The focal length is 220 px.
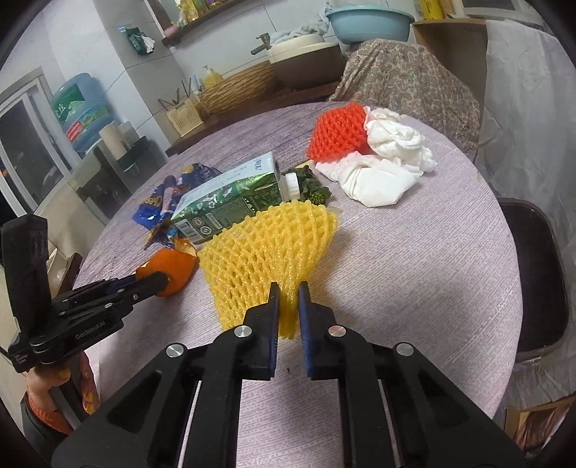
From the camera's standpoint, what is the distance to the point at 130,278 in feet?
0.569

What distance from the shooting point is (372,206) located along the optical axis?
185mm

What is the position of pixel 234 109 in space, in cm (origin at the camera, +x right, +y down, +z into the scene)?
(-21.2, -48.3, 75.7)

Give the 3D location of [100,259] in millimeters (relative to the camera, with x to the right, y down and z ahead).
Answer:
(-406, 57, 348)

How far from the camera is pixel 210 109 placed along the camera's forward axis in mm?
794

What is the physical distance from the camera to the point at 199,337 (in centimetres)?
15.7

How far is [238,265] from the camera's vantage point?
0.477 feet

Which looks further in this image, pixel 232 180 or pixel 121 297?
pixel 232 180

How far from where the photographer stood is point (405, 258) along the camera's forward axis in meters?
0.142

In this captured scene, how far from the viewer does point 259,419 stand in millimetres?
101

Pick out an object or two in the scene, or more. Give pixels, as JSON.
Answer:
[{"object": "yellow foam fruit net", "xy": [266, 248]}, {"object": "dark trash bin", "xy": [533, 274]}]

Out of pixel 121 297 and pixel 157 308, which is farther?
pixel 157 308

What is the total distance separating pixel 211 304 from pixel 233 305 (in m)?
0.051

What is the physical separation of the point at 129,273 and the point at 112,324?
0.193 meters

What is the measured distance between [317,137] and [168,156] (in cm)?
92.0

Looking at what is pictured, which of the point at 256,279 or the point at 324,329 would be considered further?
the point at 256,279

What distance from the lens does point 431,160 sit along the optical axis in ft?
0.551

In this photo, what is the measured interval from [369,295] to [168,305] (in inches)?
7.45
